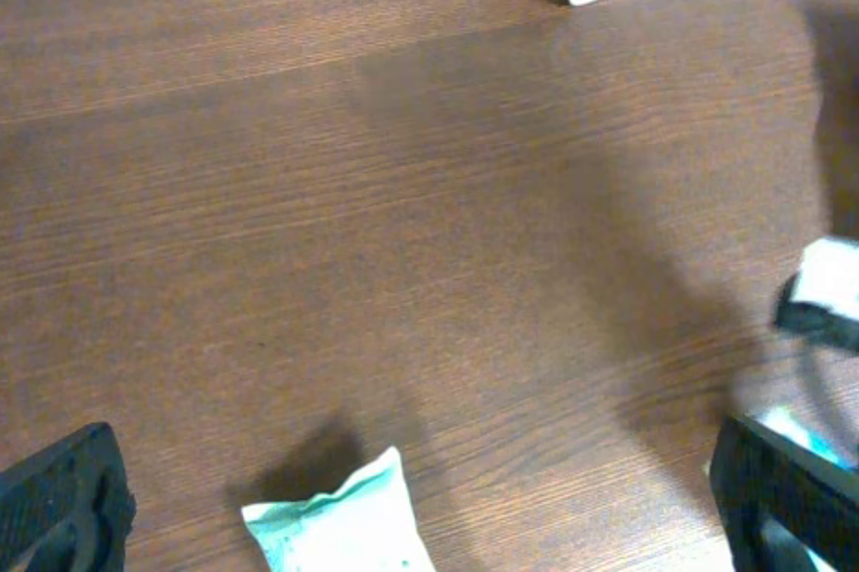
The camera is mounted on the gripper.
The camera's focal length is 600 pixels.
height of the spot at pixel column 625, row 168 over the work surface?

Around 0.0 centimetres.

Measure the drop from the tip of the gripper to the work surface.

Around 24.8 centimetres.

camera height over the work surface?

Around 34.9 centimetres.

